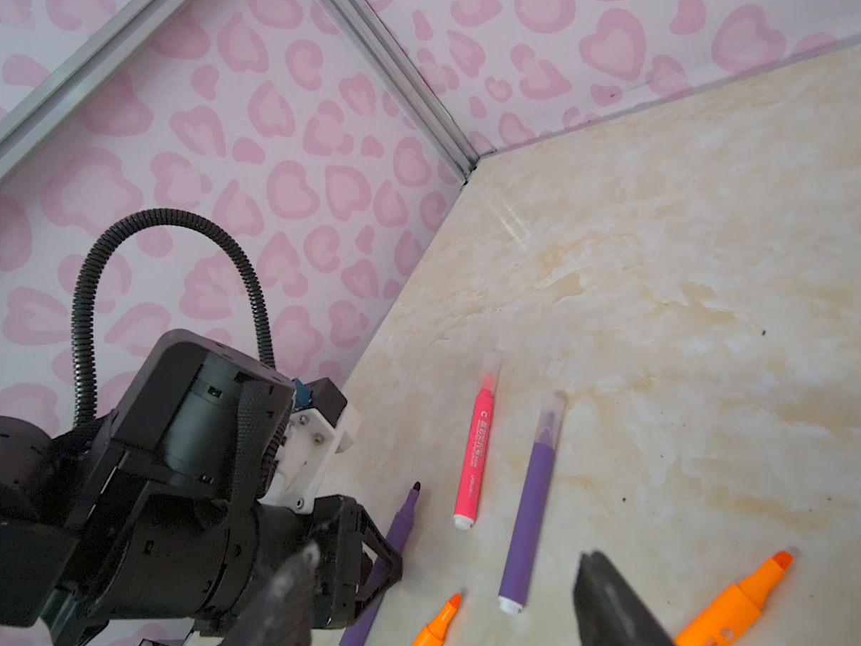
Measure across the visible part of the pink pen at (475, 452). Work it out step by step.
Real span ≈ 14.1 cm
Opposite edges: (463, 528), (493, 350)
Span in the image = √((493 - 463)² + (528 - 350)²) = 181 px
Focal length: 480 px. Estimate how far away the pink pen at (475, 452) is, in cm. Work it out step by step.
Distance = focal length · real span / span in the image = 480 · 14.1 / 181 = 37.4 cm
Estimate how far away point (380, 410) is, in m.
0.501
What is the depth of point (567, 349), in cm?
38.0
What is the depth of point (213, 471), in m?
0.221
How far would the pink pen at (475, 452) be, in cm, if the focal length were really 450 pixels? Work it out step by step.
Distance = focal length · real span / span in the image = 450 · 14.1 / 181 = 35.1 cm
